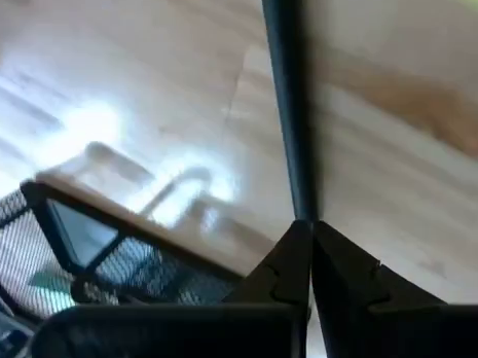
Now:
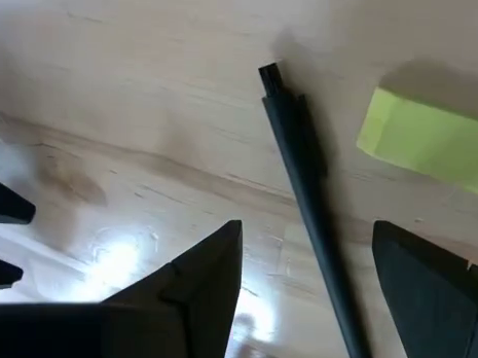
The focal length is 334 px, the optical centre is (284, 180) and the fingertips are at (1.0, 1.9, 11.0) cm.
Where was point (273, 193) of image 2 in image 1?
[237, 0]
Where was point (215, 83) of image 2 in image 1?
out of view
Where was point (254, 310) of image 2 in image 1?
[208, 161]
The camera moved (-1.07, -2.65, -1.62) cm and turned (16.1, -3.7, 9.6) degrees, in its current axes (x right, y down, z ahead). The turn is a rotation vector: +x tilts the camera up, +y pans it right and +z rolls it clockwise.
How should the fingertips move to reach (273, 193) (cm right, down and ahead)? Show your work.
Same point in image 1: (237, 0)
Lens distortion: small
Without the rotation = (237, 0) rotated by (-16.1, 3.7, -9.6) degrees = (243, 116)
Disparity in y = 116 - 193 = -77 px
Pixels from centre = 116 - 180 = -64 px
Depth = (focal length · move down - pixels from centre · move ahead) / disparity = (334 · (-2.65) - (-64) · (-1.62)) / (-77) = (-885.1 - 103.68) / (-77) = -988.78 / (-77) = 12.8 cm
Right of the camera = (x - centre x) · depth / focal length = (273 - 284) · 12.8 / 334 = -0.4 cm
Down from the camera = (y - centre y) · depth / focal length = (193 - 180) · 12.8 / 334 = 0.5 cm
Offset = (right, down, depth) - fingertips = (-0.4, 0.5, 12.8) - (1.0, 1.9, 11.0) = (-1.4, -1.4, 1.8) cm
Between the fingers? no
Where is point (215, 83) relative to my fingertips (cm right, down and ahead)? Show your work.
Same point in image 1: out of view, so can't triangulate
Depth ≈ 12.1 cm
Right of the camera = (x - centre x) · depth / focal length = (215 - 284) · 12.1 / 334 = -2.5 cm
Down from the camera = (y - centre y) · depth / focal length = (83 - 180) · 12.1 / 334 = -3.5 cm
Offset = (right, down, depth) - fingertips = (-2.5, -3.5, 12.1) - (1.0, 1.9, 11.0) = (-3.5, -5.4, 1.1) cm
Between the fingers? no
